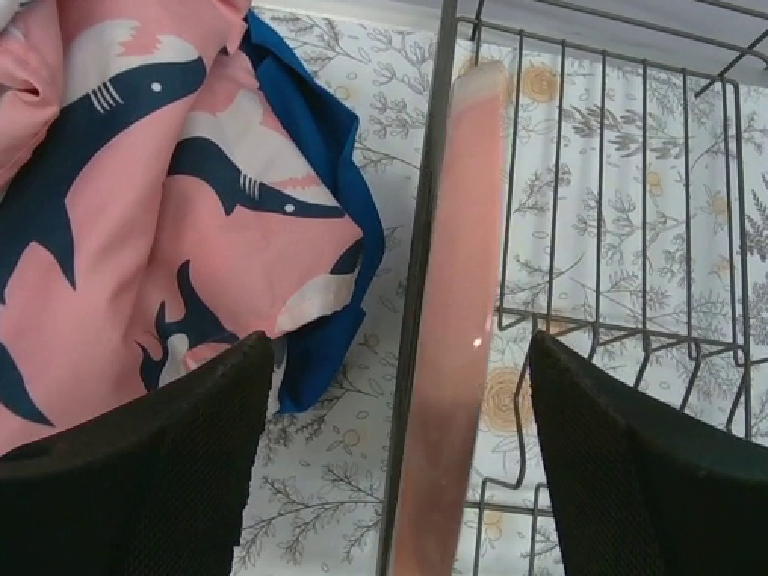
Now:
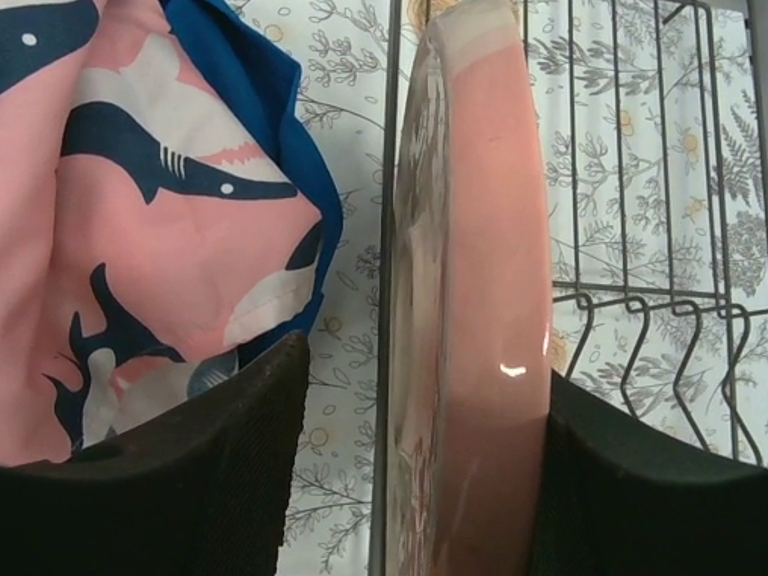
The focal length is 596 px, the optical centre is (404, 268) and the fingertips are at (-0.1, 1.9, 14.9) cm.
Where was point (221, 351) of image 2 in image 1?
[272, 336]
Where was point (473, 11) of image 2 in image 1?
[478, 73]
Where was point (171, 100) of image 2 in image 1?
[253, 139]
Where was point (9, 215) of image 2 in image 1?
[127, 212]
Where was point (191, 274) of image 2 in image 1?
[255, 273]
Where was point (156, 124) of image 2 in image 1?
[240, 156]
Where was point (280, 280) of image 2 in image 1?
[324, 282]
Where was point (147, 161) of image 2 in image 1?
[230, 183]
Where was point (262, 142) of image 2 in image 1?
[321, 174]
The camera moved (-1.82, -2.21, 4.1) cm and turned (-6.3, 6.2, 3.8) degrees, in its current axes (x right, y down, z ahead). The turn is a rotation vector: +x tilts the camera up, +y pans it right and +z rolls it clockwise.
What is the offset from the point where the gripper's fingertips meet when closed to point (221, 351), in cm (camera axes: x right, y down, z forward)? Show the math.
In image 1: (272, 336)
Lens distortion: small
With the camera's turn undone = (272, 336) rotated by (6.3, -6.2, -3.8) degrees = (206, 282)
Parallax in y = 282 - 351 = -69 px
Pixels from centre = 282 - 268 = 14 px
Depth = (focal length * move down - pixels from centre * move ahead) / parallax = (596 * (-2.21) - 14 * 4.1) / (-69) = (-1317.16 - 57.4) / (-69) = -1374.56 / (-69) = 19.9 cm
Right of the camera = (x - centre x) * depth / focal length = (221 - 404) * 19.9 / 596 = -6.1 cm
Down from the camera = (y - centre y) * depth / focal length = (351 - 268) * 19.9 / 596 = 2.8 cm
Offset = (right, down, depth) - fingertips = (-6.1, 2.8, 19.9) - (-0.1, 1.9, 14.9) = (-6.0, 0.9, 5.0) cm
Would the fingertips close on that exact spot? no
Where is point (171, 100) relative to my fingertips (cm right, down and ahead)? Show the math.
In image 1: (253, 139)
Lens distortion: small
With the camera's turn undone = (253, 139) rotated by (6.3, -6.2, -3.8) degrees = (165, 76)
Parallax in y = 76 - 100 = -24 px
Pixels from centre = 76 - 268 = -192 px
Depth = (focal length * move down - pixels from centre * move ahead) / parallax = (596 * (-2.21) - (-192) * 4.1) / (-24) = (-1317.16 - (-787.2)) / (-24) = -529.96 / (-24) = 22.1 cm
Right of the camera = (x - centre x) * depth / focal length = (171 - 404) * 22.1 / 596 = -8.6 cm
Down from the camera = (y - centre y) * depth / focal length = (100 - 268) * 22.1 / 596 = -6.2 cm
Offset = (right, down, depth) - fingertips = (-8.6, -6.2, 22.1) - (-0.1, 1.9, 14.9) = (-8.5, -8.1, 7.2) cm
Would the fingertips close on that exact spot? no
